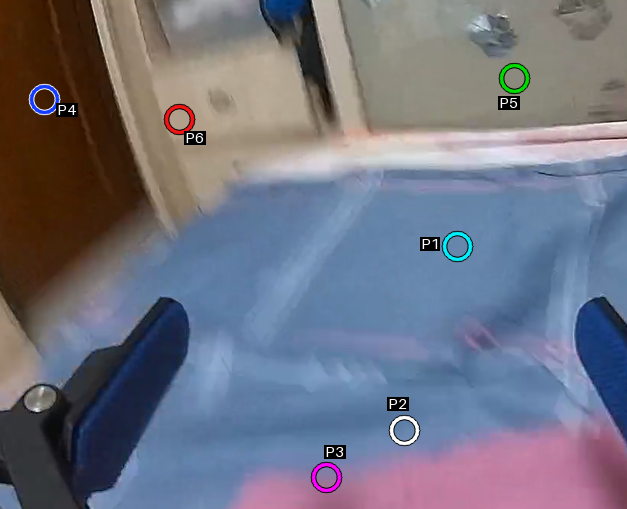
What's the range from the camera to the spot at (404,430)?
29 centimetres
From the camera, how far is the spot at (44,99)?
160 centimetres
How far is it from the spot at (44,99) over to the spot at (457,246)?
176 centimetres
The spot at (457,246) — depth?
47 centimetres
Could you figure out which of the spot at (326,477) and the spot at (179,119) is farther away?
the spot at (179,119)
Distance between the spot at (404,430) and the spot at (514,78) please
67 centimetres
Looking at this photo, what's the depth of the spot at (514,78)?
73 centimetres
